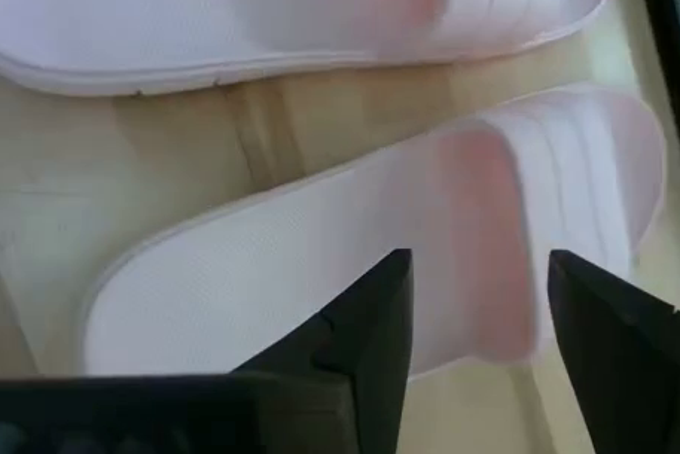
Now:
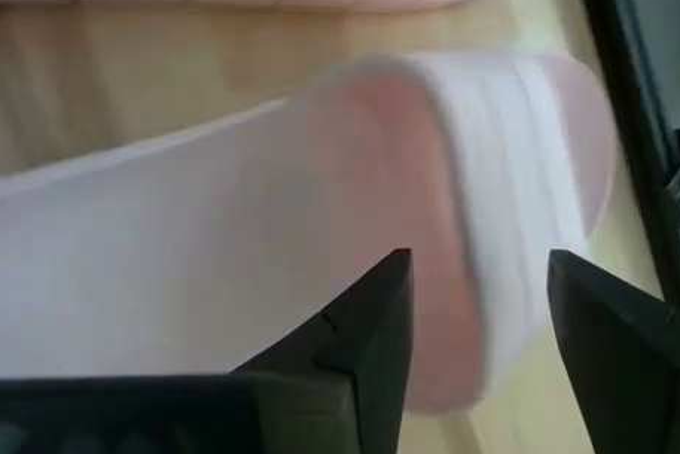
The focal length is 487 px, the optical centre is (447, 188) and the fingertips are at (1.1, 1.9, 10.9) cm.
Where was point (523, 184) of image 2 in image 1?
[578, 206]
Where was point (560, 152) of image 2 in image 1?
[610, 174]
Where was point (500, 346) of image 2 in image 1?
[545, 328]
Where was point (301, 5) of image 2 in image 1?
[421, 63]
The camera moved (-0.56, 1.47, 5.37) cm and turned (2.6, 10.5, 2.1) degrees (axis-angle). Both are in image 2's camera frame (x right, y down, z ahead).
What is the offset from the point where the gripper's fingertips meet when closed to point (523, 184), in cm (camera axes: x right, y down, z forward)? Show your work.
In image 1: (578, 206)
Lens distortion: small
With the camera's turn undone = (578, 206) rotated by (-2.6, -10.5, -2.1) degrees = (487, 224)
Parallax in y = 224 − 184 = 40 px
Pixels from centre = 224 − 188 = 36 px
Depth = (focal length × move down − pixels from centre × move ahead) ÷ parallax = (487 × 1.47 − 36 × 5.37) ÷ 40 = (715.89 − 193.32) ÷ 40 = 522.57 ÷ 40 = 13.1 cm
Right of the camera = (x − centre x) × depth ÷ focal length = (523 − 447) × 13.1 ÷ 487 = 2.0 cm
Down from the camera = (y − centre y) × depth ÷ focal length = (184 − 188) × 13.1 ÷ 487 = -0.1 cm
From the fingertips = (right, down, depth) − fingertips = (2.0, -0.1, 13.1) − (1.1, 1.9, 10.9) = (0.9, -2.0, 2.2) cm
If I closed now, would that point be between the fingertips? no
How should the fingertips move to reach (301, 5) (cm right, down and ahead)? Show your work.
In image 1: (421, 63)
Lens distortion: small
With the camera's turn undone = (421, 63) rotated by (-2.6, -10.5, -2.1) degrees = (326, 86)
Parallax in y = 86 − 5 = 81 px
Pixels from centre = 86 − 188 = -102 px
Depth = (focal length × move down − pixels from centre × move ahead) ÷ parallax = (487 × 1.47 − (-102) × 5.37) ÷ 81 = (715.89 − (-547.74)) ÷ 81 = 1263.63 ÷ 81 = 15.6 cm
Right of the camera = (x − centre x) × depth ÷ focal length = (301 − 447) × 15.6 ÷ 487 = -4.7 cm
Down from the camera = (y − centre y) × depth ÷ focal length = (5 − 188) × 15.6 ÷ 487 = -5.9 cm
From the fingertips = (right, down, depth) − fingertips = (-4.7, -5.9, 15.6) − (1.1, 1.9, 10.9) = (-5.8, -7.8, 4.7) cm
If I closed now, would that point be between the fingertips? no
